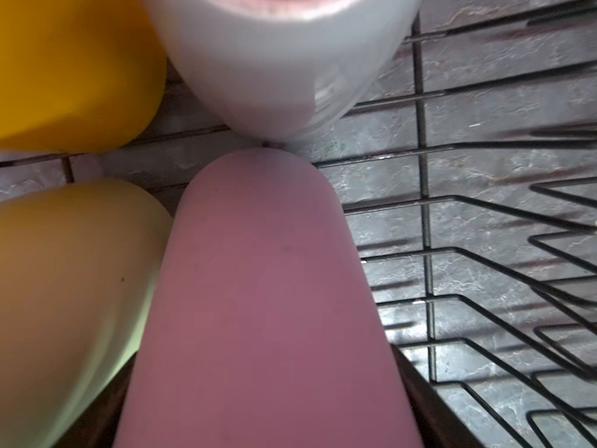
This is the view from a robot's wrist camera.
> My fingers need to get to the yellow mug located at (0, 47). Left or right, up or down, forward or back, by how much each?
Estimate: 2.2 inches to the left, 3.3 inches up and 0.4 inches forward.
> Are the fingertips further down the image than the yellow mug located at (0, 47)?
Yes.
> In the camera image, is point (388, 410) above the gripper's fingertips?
No.
